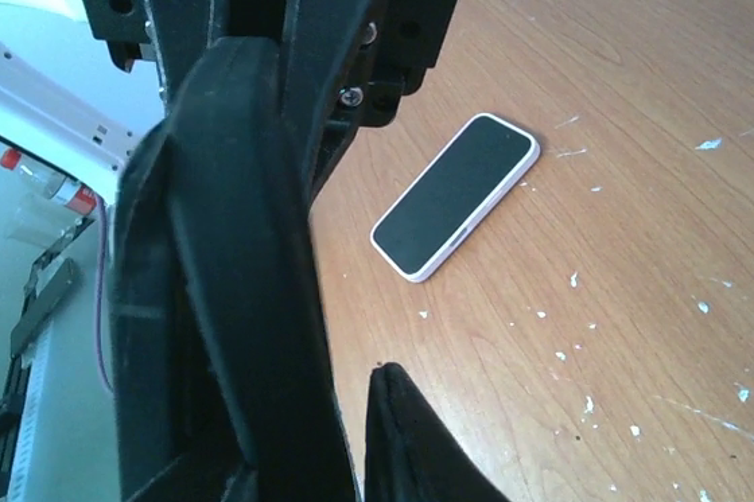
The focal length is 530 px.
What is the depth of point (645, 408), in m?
0.293
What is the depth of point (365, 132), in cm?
56.0
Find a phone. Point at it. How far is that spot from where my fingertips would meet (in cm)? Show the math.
Where the fingertips would meet: pixel (330, 381), depth: about 9.6 cm
Phone: pixel (489, 156), depth: about 42.7 cm
Ahead = object depth - fingertip depth = 42.7 - 9.6 = 33.1 cm
Right of the fingertips: about 13.4 cm
Down from the fingertips: about -6.9 cm
Straight-line distance = sqrt(ahead^2 + right^2 + down^2) = sqrt(33.1^2 + 13.4^2 + (-6.9)^2) = 36.4 cm
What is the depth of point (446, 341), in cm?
39.0
